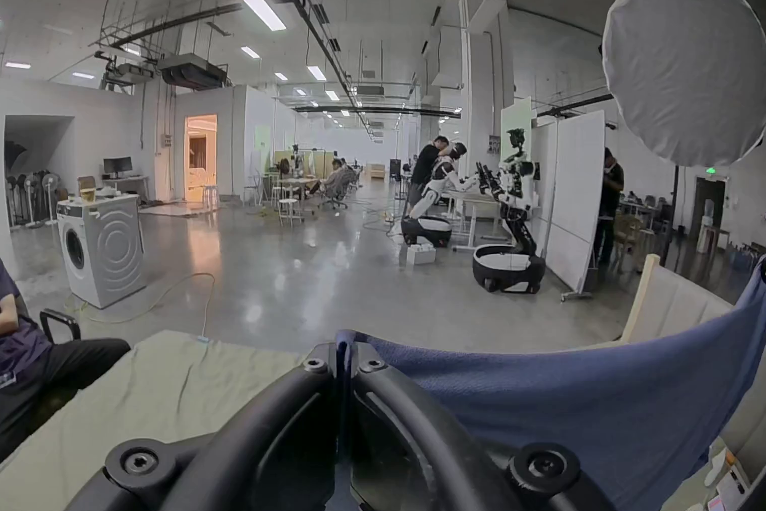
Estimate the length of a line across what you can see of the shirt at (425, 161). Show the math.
Actual span ≈ 61.5 cm
Endpoints: (417, 184), (432, 144)
Apparent span = √((432 - 417)² + (184 - 144)²) = 43 px
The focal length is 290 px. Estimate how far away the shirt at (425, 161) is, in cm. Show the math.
Depth = focal length · actual span / apparent span = 290 · 61.5 / 43 = 414.8 cm
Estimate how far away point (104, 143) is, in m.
5.033
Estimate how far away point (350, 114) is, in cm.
694.5
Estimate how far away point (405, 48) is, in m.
6.564
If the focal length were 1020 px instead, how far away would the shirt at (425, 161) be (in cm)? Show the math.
Depth = focal length · actual span / apparent span = 1020 · 61.5 / 43 = 1458.8 cm
